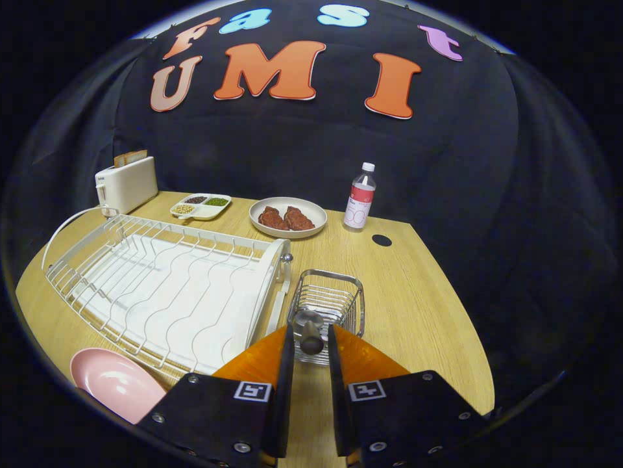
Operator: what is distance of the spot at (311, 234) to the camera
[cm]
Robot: 46.1 cm
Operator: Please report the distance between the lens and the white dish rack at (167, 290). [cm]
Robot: 25.6 cm
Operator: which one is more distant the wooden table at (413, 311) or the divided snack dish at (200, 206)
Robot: the divided snack dish
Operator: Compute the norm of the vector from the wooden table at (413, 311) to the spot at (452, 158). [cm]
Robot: 56.1 cm
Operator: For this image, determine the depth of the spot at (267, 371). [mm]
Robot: 79 mm
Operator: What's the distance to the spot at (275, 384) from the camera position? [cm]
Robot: 6.8 cm
